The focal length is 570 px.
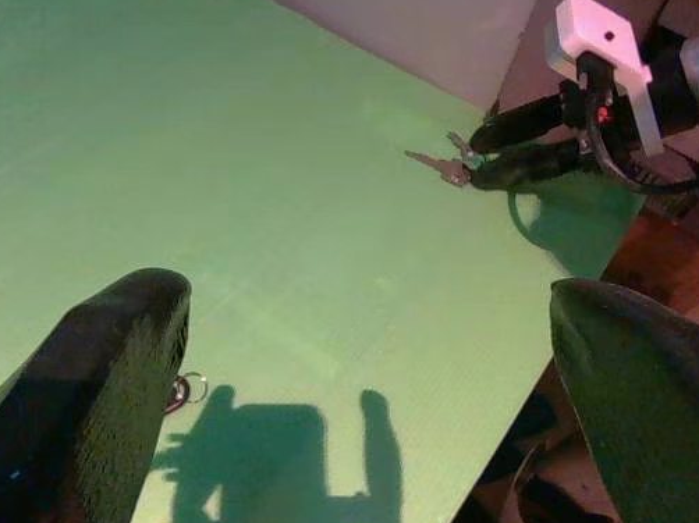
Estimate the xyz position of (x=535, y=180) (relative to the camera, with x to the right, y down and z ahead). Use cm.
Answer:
(11.9, -5.2, 36.7)

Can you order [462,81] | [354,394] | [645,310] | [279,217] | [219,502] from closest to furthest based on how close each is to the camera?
1. [645,310]
2. [219,502]
3. [354,394]
4. [279,217]
5. [462,81]

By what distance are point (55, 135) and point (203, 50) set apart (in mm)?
135

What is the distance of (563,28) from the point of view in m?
0.298

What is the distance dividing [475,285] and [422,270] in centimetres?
3.3

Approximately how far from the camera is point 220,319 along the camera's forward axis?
306 mm

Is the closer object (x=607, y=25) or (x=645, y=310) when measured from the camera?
(x=645, y=310)

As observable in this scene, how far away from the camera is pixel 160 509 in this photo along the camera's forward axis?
0.812 ft

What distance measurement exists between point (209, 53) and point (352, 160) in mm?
151

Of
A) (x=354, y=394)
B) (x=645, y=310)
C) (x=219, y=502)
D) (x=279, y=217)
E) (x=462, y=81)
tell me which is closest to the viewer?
(x=645, y=310)

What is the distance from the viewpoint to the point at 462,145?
41.2 cm

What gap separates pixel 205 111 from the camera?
0.396m

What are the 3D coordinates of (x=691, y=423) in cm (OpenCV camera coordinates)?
(4.0, 1.9, 6.8)

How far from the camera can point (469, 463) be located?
28.4 centimetres

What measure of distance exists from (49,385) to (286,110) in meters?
0.369

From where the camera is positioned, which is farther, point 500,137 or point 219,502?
point 500,137

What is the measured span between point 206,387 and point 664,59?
0.970 feet

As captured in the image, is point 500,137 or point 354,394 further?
point 500,137

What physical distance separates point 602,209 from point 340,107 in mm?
198

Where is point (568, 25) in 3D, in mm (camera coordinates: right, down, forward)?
(113, -122, 293)

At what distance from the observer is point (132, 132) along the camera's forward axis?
0.375 m

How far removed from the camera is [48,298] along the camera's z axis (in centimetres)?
29.7

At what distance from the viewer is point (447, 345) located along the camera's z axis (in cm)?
32.0
